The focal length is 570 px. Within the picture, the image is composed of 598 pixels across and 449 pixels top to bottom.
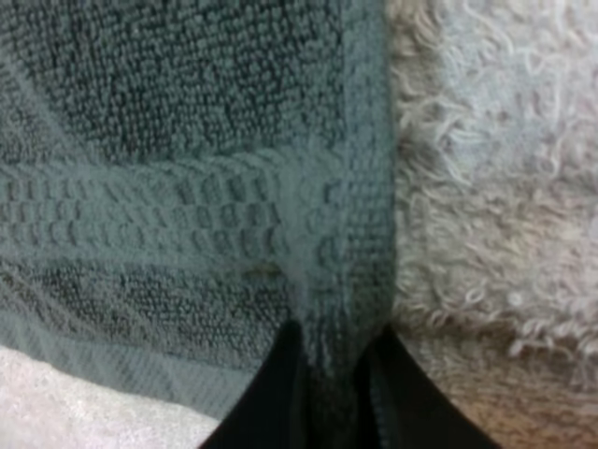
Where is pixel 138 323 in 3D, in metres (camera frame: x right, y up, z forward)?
(-0.048, -0.026, 0.165)

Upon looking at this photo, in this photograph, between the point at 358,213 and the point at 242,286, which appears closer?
the point at 358,213

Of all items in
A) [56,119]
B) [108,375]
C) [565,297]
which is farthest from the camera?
[108,375]

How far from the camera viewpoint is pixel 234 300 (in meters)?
0.136

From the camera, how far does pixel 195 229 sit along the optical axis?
12.9cm

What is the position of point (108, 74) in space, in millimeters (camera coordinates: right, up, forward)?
(-43, 35, 125)

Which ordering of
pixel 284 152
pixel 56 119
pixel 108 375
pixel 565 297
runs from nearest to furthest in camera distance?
pixel 565 297, pixel 284 152, pixel 56 119, pixel 108 375

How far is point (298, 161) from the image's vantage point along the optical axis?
109mm

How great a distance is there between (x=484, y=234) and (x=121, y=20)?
0.082 m

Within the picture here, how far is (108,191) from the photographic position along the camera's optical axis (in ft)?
0.467

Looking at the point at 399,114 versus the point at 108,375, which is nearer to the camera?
the point at 399,114

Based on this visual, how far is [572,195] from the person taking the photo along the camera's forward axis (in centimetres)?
8.4

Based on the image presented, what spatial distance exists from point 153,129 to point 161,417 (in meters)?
0.105

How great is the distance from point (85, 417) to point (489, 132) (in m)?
0.189

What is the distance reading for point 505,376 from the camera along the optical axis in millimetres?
103

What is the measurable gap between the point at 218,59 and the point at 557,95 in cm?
6.0

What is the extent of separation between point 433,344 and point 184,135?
0.067m

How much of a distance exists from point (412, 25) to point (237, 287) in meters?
0.071

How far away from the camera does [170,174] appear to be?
0.128 metres

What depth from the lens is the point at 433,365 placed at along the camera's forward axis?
10.9 cm

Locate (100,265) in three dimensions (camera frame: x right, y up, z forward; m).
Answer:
(-0.056, -0.009, 0.157)

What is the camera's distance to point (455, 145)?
3.57 inches

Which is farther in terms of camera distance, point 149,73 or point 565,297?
point 149,73
